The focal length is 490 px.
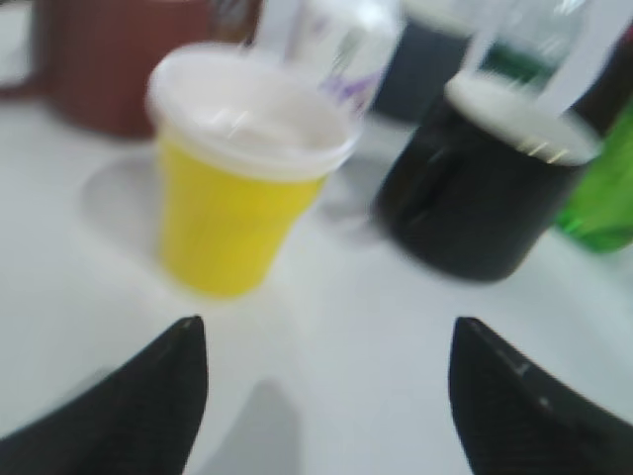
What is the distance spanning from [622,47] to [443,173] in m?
0.342

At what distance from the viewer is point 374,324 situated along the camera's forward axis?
0.657ft

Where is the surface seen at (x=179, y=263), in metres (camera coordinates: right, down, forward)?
(-0.053, 0.016, 0.187)

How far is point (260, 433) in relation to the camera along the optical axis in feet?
0.502

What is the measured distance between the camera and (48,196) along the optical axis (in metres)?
0.195

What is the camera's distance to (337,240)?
23.2 centimetres

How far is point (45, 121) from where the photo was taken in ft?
0.746

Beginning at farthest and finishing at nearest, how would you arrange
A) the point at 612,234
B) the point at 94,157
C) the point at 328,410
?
the point at 612,234 → the point at 94,157 → the point at 328,410

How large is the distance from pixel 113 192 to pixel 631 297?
281 mm

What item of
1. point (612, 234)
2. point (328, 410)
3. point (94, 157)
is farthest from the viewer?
point (612, 234)

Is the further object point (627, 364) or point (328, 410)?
point (627, 364)

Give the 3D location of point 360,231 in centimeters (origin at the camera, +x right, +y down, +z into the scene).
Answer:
(2.2, 0.5, 24.2)

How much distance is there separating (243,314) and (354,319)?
4.6 centimetres

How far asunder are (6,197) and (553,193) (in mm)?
234

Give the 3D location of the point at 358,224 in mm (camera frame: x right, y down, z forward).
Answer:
(21, 2, 246)

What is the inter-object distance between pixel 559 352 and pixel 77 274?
21.0cm

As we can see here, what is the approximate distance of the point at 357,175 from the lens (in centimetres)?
27.9

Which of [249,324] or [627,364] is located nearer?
[249,324]

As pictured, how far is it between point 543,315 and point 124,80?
0.236 meters

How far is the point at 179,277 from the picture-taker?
0.624 feet

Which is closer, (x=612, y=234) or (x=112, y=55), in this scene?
(x=112, y=55)

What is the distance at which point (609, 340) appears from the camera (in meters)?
0.246

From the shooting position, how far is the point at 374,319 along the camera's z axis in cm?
20.2
